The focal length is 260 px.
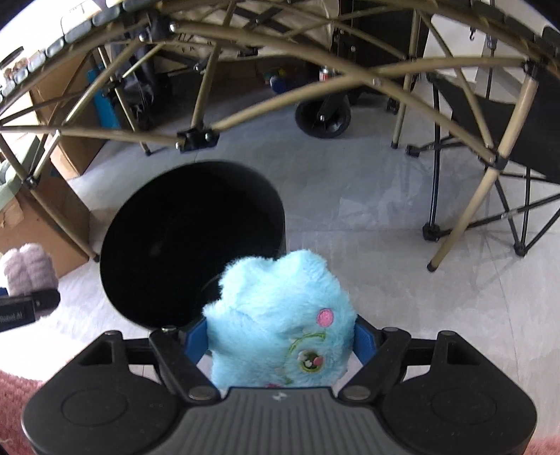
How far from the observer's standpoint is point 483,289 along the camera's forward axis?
0.454 m

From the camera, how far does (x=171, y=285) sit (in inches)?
15.48

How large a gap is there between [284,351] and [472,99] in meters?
0.431

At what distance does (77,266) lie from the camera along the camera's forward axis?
57.0 cm

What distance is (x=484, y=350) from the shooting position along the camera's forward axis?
37.5 cm

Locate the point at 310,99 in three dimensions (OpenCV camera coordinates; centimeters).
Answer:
(8.4, -36.2, 67.8)

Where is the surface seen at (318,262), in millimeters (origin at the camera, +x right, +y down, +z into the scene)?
(17, 16, 117)

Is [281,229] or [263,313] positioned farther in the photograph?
[281,229]

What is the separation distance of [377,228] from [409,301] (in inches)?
7.23

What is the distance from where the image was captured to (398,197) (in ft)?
2.047

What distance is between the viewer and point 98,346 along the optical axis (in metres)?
0.068

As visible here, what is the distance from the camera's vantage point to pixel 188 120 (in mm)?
936

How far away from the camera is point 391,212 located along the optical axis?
1.955 ft

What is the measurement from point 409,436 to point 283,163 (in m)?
0.719

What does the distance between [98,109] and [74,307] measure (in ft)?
2.624

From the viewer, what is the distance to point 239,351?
10.6 centimetres

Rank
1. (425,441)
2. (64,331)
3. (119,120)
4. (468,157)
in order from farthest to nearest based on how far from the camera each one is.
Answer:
(119,120), (468,157), (64,331), (425,441)

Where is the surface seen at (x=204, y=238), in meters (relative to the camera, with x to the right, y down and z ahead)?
(-0.127, 0.016, 0.429)

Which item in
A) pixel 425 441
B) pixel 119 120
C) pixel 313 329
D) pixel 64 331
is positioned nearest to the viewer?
pixel 425 441

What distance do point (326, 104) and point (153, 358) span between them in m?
0.729

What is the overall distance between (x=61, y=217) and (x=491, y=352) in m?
0.980

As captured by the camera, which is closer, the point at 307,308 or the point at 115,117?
the point at 307,308

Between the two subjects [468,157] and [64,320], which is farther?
[468,157]
